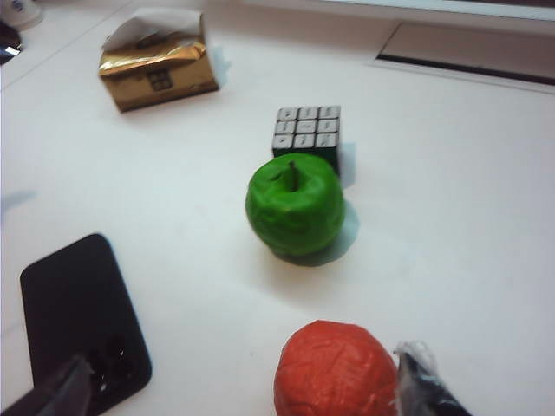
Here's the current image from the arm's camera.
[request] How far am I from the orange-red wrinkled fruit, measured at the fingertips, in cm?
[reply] 12.3
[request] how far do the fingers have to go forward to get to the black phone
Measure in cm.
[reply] 16.2
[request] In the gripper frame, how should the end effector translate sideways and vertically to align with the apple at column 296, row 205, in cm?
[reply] right 1.5 / down 6.4
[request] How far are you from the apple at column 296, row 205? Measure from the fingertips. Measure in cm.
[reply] 18.9
